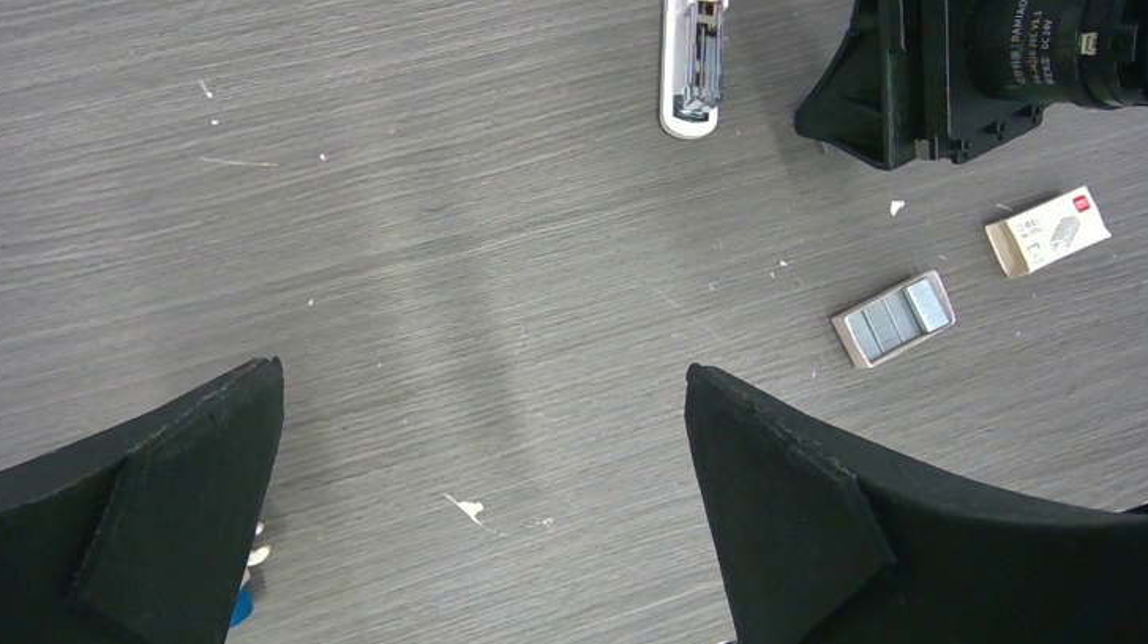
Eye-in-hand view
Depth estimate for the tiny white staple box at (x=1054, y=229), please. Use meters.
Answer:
Approximately 0.361 meters
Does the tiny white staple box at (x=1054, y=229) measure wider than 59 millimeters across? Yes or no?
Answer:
No
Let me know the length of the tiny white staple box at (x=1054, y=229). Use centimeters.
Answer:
Approximately 5.8 centimeters
